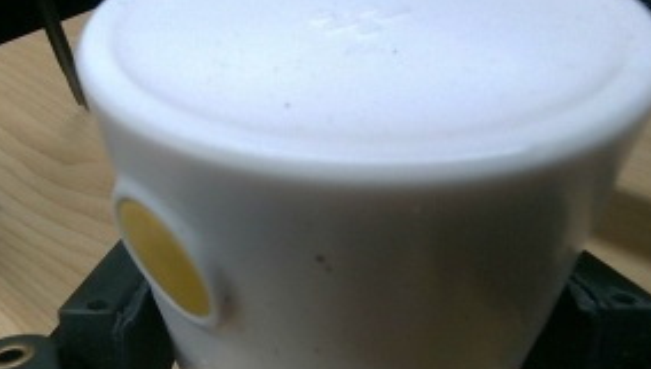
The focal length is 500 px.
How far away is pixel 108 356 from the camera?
0.211ft

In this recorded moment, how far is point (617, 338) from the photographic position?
0.228ft

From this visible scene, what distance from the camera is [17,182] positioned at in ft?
0.795

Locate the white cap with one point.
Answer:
[379,145]

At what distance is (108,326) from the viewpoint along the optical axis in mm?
64
